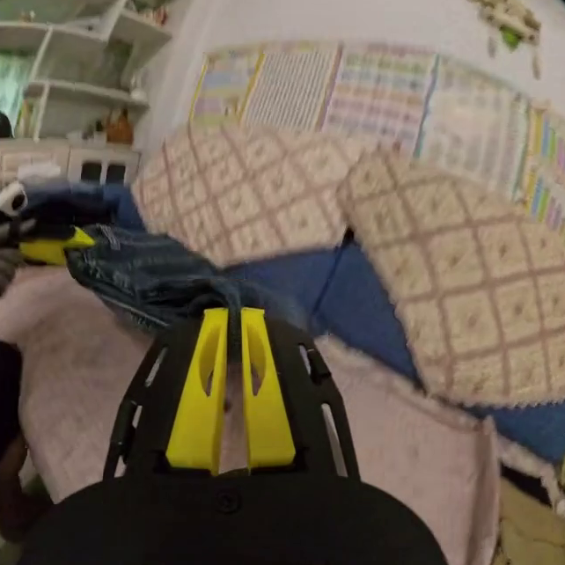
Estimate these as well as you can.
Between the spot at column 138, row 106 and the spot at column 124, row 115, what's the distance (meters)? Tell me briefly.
Looks like 0.14 meters.
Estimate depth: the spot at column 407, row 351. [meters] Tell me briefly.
0.72 meters from the camera.
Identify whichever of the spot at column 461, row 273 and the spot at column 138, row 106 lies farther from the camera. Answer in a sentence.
The spot at column 138, row 106 is further away.
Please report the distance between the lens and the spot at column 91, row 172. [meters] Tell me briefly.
Roughly 1.45 meters.
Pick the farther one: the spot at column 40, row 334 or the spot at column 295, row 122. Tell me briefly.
Probably the spot at column 295, row 122.
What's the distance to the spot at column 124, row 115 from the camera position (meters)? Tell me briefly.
1.60 meters or so.
